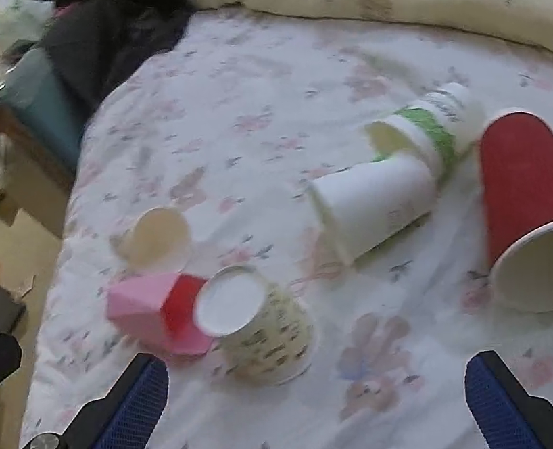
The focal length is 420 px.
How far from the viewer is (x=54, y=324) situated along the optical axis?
0.415 meters

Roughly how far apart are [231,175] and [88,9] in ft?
2.487

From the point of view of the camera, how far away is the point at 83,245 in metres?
0.483

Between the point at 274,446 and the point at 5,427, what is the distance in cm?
142.4

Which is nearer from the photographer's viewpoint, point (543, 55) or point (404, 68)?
point (543, 55)

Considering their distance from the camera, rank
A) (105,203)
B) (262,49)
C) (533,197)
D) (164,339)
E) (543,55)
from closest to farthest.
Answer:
1. (533,197)
2. (164,339)
3. (543,55)
4. (105,203)
5. (262,49)

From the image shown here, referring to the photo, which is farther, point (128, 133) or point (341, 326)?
point (128, 133)

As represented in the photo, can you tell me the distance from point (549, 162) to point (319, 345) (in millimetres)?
197

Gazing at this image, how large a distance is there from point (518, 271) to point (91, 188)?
553mm

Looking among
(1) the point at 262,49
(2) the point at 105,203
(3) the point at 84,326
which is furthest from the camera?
(1) the point at 262,49

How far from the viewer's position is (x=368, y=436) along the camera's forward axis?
22.1 cm

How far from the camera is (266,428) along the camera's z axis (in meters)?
0.262

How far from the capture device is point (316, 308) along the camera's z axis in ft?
1.005

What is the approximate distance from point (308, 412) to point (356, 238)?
12.2 cm

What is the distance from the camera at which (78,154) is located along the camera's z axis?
685mm

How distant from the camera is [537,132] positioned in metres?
0.229

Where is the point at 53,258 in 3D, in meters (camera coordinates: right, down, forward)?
(-0.921, 0.129, 1.538)

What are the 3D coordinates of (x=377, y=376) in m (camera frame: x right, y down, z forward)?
(0.063, 0.096, 0.247)

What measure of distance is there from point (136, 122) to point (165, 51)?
0.955 ft

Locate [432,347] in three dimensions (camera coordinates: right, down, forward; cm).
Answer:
(9.9, 7.9, 24.5)

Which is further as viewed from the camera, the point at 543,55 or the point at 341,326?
the point at 543,55

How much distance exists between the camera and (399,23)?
487 millimetres

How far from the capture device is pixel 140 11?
1.072m
